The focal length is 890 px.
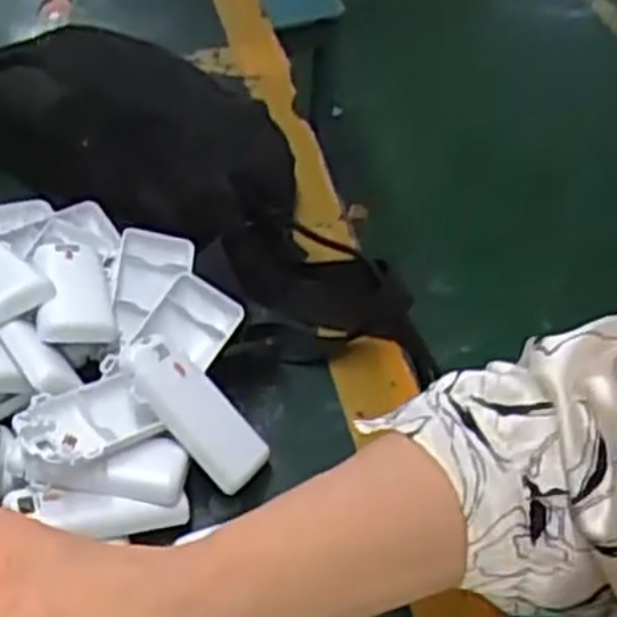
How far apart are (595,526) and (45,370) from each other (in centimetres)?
27.2

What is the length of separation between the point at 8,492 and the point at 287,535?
0.201 metres

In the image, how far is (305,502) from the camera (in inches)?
12.72

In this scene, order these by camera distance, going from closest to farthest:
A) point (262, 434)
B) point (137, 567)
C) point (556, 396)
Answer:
point (137, 567)
point (556, 396)
point (262, 434)

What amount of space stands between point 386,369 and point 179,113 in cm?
21.8

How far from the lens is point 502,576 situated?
1.228 feet

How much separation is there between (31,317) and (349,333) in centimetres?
19.4

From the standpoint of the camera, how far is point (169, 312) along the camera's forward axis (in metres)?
0.518

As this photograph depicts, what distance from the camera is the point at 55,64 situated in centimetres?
64.8

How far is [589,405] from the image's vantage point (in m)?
0.377

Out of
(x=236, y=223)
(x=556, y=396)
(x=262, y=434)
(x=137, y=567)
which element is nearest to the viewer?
(x=137, y=567)

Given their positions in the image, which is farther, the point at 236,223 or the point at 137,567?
the point at 236,223

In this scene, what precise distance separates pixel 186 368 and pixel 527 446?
0.192 meters

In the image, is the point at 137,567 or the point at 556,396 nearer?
the point at 137,567

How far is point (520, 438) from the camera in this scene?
365 mm

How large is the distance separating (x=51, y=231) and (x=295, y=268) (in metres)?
0.160

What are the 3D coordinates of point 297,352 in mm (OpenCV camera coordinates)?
(-7, 28, 552)

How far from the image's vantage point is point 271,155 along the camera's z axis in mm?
643

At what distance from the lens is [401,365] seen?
1.811 feet

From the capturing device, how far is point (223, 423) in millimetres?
477

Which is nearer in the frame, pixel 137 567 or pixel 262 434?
pixel 137 567

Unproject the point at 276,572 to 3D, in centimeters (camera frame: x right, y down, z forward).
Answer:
(-1.0, 8.8, 29.3)

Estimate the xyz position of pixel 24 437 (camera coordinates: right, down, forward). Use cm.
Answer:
(-14.3, 6.4, 43.4)
